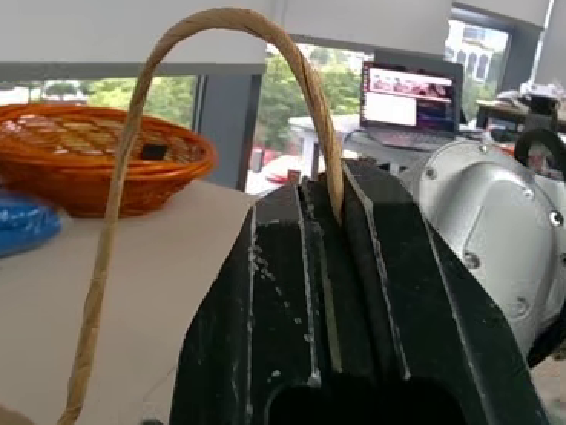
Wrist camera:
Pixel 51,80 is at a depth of 98.8 cm.
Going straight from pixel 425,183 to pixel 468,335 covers 13.7 cm.
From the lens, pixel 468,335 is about 6.3 cm away.
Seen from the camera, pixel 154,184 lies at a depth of 58.8 cm.
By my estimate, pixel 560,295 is 19.6 cm from the camera.
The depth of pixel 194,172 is 61.0 cm.
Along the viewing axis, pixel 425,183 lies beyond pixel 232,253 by 12.3 cm.
